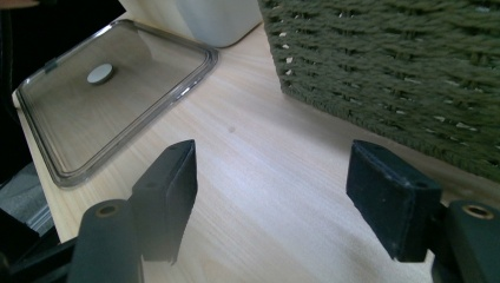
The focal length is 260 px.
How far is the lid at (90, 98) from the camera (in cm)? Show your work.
Physical size ≈ 20.5 cm
Edge pixels: (38, 144), (167, 33)
Size in the image = √((167 - 38)² + (144 - 33)²) = 170 px
Depth = focal length · physical size / size in the image = 260 · 20.5 / 170 = 31.4 cm
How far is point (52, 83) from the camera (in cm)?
37.5
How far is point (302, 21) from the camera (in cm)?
14.4
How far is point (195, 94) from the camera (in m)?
0.250
